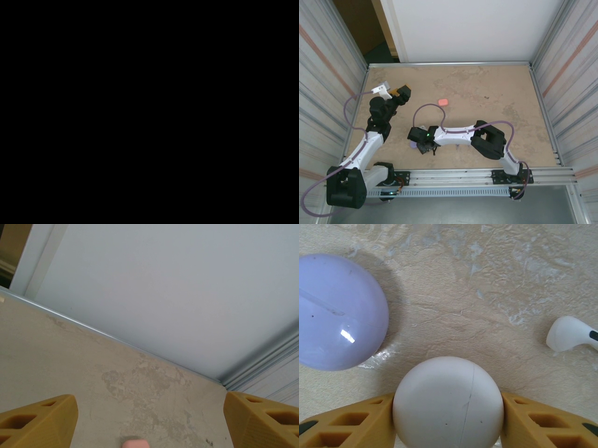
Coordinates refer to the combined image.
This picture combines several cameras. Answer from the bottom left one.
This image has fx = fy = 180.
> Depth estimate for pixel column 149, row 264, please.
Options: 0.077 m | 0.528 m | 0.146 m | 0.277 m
0.528 m
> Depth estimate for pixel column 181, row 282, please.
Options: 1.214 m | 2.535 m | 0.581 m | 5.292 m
0.581 m
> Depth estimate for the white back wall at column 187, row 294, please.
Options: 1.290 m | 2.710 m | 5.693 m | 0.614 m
0.614 m
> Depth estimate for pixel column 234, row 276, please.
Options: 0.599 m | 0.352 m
0.599 m
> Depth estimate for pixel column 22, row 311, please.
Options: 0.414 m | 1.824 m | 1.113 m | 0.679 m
0.414 m
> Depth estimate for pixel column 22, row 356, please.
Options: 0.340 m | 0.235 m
0.340 m
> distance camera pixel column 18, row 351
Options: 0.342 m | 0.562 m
0.342 m
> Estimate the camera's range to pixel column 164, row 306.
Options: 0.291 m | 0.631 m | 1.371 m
0.631 m
